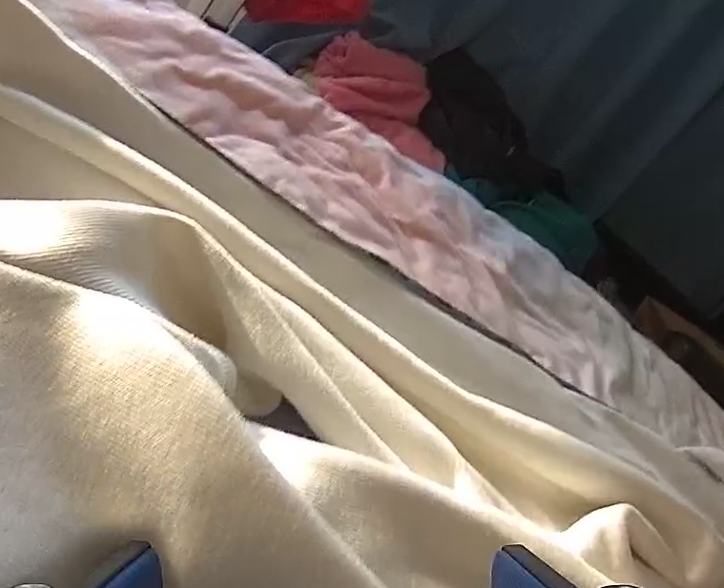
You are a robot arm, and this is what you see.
### What distance separates the spot at (659, 229) from the camera? A rough figure will do.
1.9 m

### depth from camera for the spot at (702, 283)
A rough figure will do.
2.1 m

### The spot at (595, 144) — depth? A rough figure will do.
1.8 m

### How far from the spot at (595, 144) is the spot at (702, 283)? A rough figure will do.
0.6 m

### Under 0.9 m from the camera, the spot at (713, 325)? (Y/N)
N

### The spot at (434, 52) vs the spot at (351, 79): is the first one nearer the camera? (Y/N)
N

### Range to the spot at (117, 11)? A rough figure will do.
0.5 m

